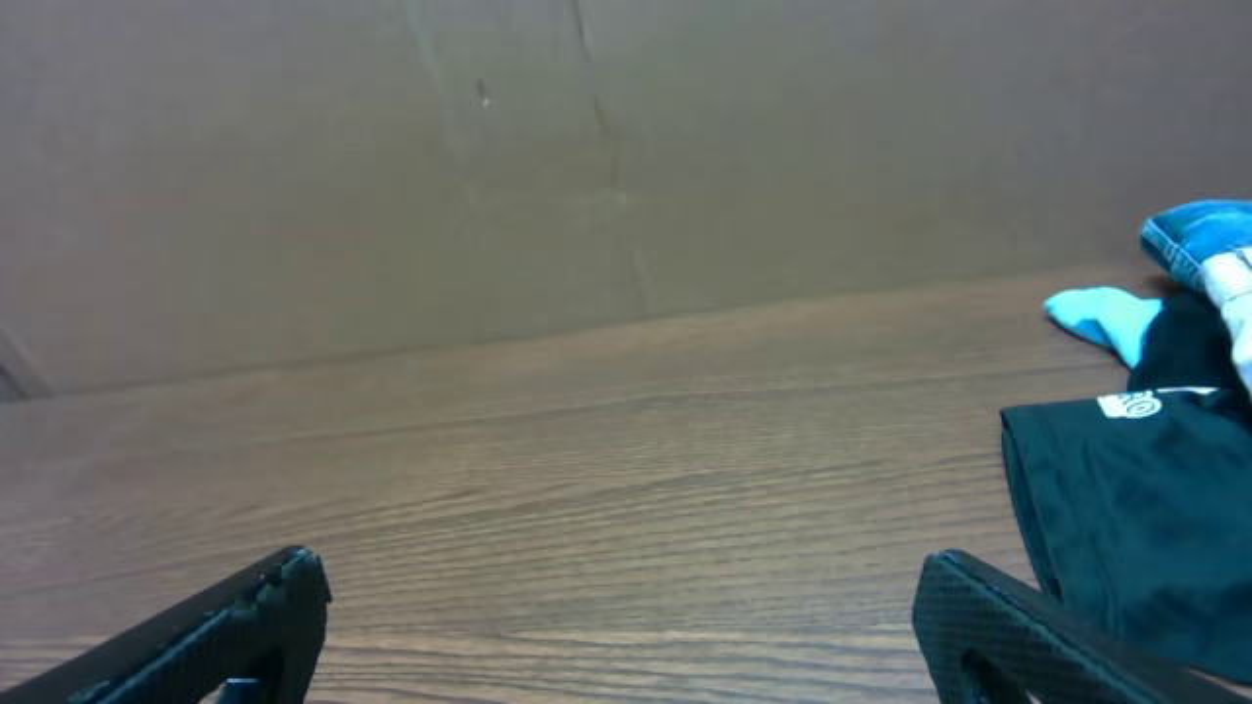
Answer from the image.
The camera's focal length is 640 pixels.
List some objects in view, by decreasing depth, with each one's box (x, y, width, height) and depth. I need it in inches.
- light blue sock: [1045, 287, 117, 81], 17.2 in
- blue denim garment: [1140, 199, 112, 92], 16.3 in

